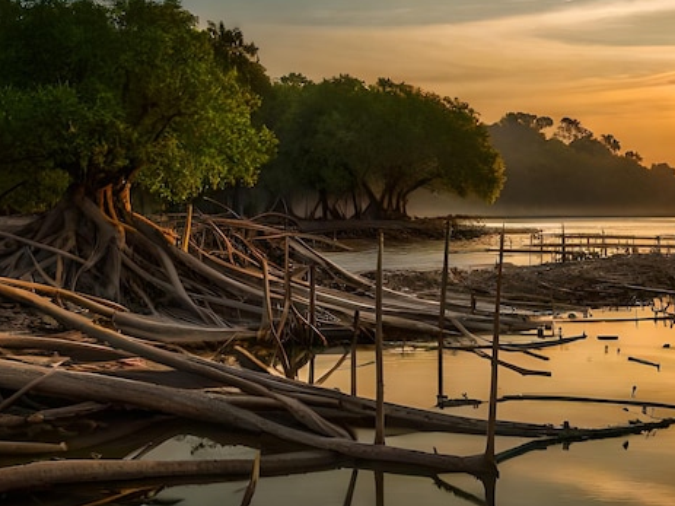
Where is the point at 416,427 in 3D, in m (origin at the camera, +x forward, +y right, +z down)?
(11.91, 0.89, 1.97)

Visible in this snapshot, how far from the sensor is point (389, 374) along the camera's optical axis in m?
17.7

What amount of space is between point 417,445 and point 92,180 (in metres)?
15.0

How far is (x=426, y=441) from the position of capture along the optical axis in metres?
12.3

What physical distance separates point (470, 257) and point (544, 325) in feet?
131

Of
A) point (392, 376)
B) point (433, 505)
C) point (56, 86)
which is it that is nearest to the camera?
point (433, 505)

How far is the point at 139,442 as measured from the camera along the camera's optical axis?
459 inches

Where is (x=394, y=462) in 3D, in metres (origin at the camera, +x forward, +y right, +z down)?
(10.48, 0.56, 2.09)

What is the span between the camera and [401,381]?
1698 cm

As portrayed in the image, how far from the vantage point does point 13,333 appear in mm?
15604

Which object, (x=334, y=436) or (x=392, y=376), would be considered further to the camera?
(x=392, y=376)

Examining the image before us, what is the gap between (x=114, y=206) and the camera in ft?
82.3

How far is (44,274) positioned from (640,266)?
81.2 feet

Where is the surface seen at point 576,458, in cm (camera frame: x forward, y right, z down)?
(1189, 269, 231)

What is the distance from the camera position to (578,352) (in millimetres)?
20676

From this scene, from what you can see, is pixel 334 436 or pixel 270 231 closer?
pixel 334 436

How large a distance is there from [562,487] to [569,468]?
70cm

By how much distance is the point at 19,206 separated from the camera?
34.6 metres

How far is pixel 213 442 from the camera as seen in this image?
469 inches

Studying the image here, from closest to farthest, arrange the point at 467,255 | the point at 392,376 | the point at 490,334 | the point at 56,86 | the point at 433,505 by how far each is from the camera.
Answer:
the point at 433,505 < the point at 392,376 < the point at 490,334 < the point at 56,86 < the point at 467,255

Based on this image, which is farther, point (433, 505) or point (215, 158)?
point (215, 158)

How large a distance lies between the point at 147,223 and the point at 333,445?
14.0 metres

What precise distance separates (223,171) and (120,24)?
15.4 ft
